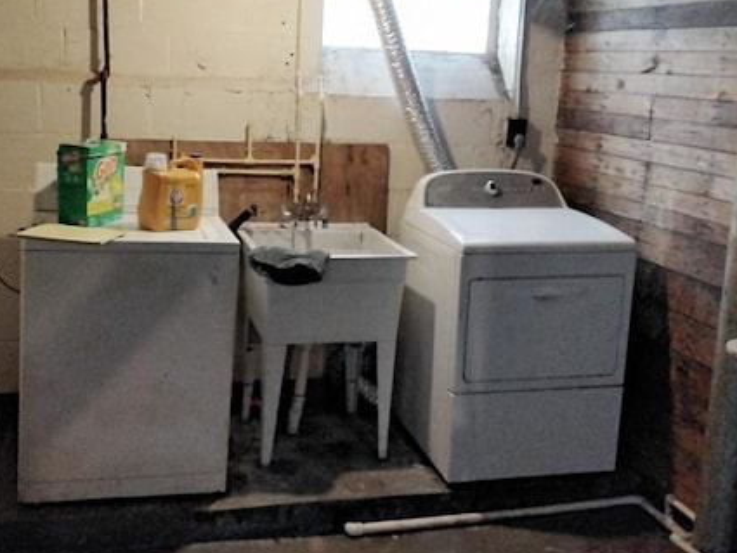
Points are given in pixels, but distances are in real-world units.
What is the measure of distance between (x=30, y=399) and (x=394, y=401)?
1.37 metres

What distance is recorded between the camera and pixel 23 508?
2.58 m

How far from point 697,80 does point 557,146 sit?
93 centimetres

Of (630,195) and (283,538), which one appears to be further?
(630,195)

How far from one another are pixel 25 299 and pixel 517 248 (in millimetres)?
1485

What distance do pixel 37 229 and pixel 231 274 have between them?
1.87 ft

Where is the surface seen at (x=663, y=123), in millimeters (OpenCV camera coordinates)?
(991, -515, 2998)

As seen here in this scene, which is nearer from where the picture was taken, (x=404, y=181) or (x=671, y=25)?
(x=671, y=25)

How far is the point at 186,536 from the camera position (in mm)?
2640

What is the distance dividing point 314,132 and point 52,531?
1.76 metres

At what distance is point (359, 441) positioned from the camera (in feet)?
10.4

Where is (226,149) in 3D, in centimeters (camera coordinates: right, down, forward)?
(-56, -49, 340)

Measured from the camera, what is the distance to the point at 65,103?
127 inches

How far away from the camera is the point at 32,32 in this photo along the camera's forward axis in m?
3.15

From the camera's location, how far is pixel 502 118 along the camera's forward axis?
12.0 feet

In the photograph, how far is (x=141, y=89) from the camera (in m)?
3.27

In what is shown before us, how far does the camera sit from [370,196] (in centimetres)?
358

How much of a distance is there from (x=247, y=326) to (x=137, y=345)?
90 cm

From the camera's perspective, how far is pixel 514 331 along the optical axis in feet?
9.32

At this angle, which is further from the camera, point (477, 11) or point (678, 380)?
point (477, 11)

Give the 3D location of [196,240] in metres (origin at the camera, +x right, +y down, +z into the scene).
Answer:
(-0.50, -0.11, 2.56)
